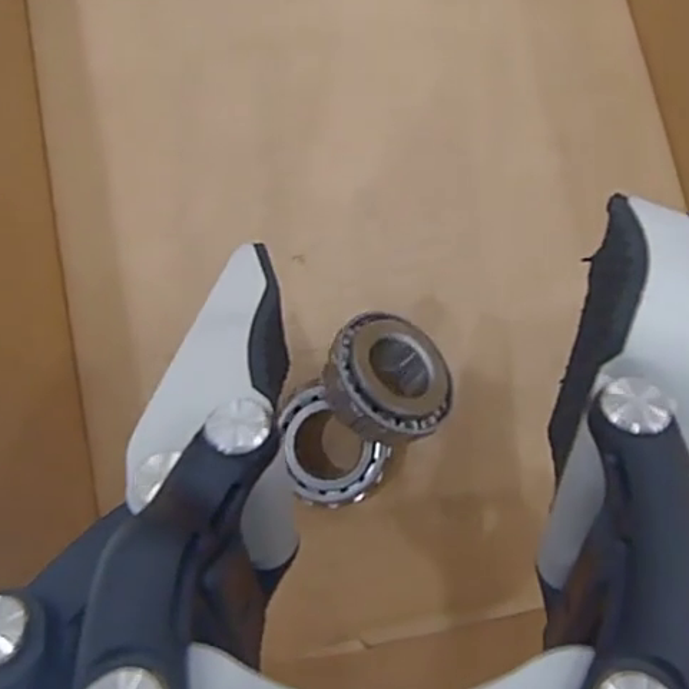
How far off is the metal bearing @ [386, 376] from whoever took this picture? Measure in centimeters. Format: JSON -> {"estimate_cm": 18.3}
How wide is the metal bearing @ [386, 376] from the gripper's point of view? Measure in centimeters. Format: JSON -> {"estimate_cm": 3.6}
